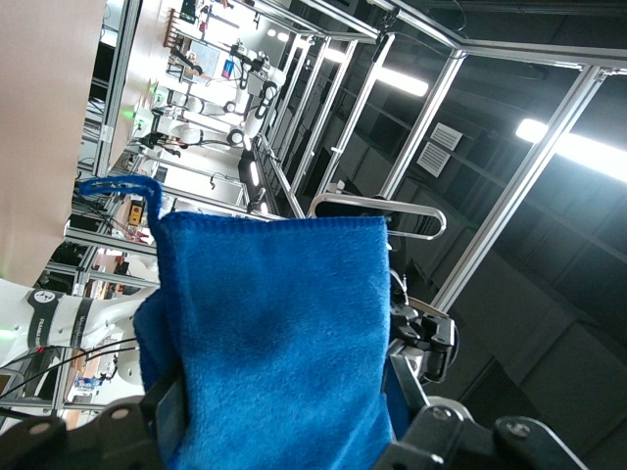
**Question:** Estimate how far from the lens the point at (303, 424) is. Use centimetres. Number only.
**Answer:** 15.6

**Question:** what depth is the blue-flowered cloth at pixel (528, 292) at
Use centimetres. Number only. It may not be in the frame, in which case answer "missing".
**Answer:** missing

